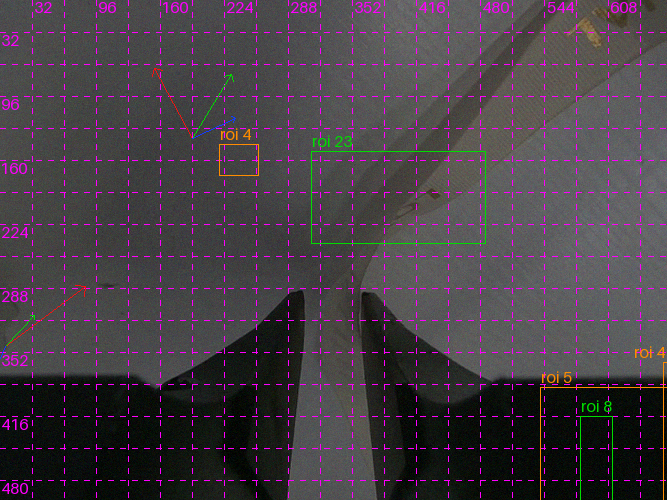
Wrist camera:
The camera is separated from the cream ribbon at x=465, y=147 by 136mm.
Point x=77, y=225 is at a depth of 150mm.
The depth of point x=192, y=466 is 47mm.
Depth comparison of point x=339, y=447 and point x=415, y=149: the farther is point x=339, y=447.
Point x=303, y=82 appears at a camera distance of 126mm.
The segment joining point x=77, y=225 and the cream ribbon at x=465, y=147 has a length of 134mm.
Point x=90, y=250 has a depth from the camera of 155mm.
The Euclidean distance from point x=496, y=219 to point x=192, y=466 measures 130mm.
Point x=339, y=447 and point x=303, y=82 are 171mm apart.
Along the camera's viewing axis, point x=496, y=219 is 149mm out.
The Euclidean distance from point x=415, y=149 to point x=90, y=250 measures 120mm.
